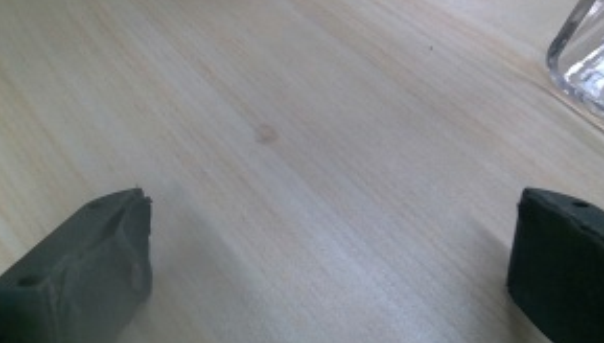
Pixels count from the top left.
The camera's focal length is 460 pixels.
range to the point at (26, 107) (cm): 12.6
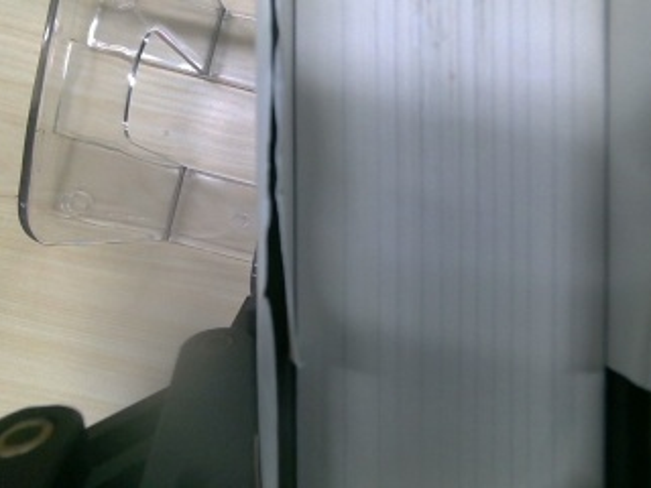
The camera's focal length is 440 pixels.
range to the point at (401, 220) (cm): 6.8
